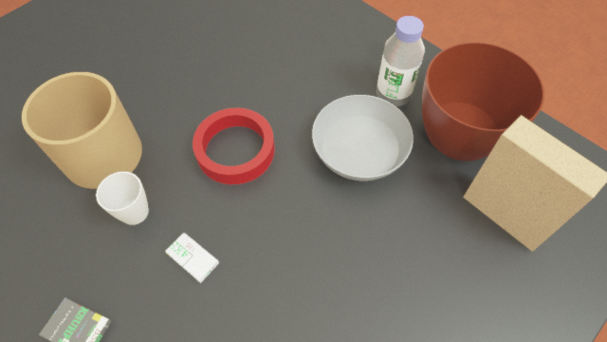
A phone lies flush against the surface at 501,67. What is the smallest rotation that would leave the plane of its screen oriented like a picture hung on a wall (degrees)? 6 deg.
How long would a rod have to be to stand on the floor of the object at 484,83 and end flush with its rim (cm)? 8.9cm.
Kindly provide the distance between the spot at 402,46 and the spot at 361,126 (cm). 11.4cm.
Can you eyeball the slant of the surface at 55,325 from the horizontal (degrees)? 0 deg.
